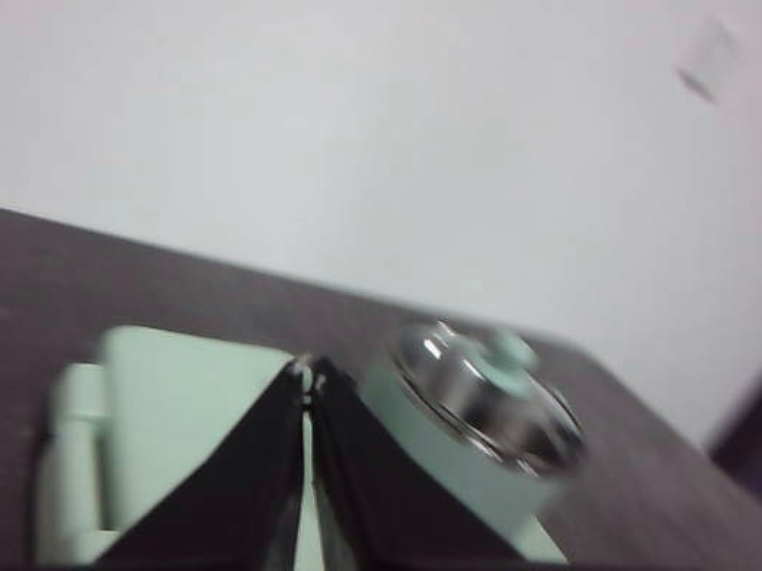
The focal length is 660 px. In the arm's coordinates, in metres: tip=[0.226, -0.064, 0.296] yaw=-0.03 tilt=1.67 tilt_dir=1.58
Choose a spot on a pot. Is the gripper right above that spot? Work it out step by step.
Pot: at (486, 398)
Going straight down, the gripper lands: below the image
Offset right in the image ~ 0.194 m
Offset up in the image ~ 0.332 m
Image right, in the arm's axes = (cos(yaw), sin(yaw)) = (cos(-0.03), sin(-0.03)) = (1.000, -0.030)
Image up, in the arm's axes = (-sin(yaw), cos(yaw)) = (0.030, 1.000)
Move = offset right * image right + offset up * image up = 0.194 * (1.000, -0.030) + 0.332 * (0.030, 1.000) = (0.204, 0.326) m
Goal = tip + move = (0.226, -0.064) + (0.204, 0.326) = (0.430, 0.262) m
Distance to move = sqrt(0.204**2 + 0.326**2) = 0.385 m
Lined up (within 0.02 m)? 0.385 >= 0.02, so no
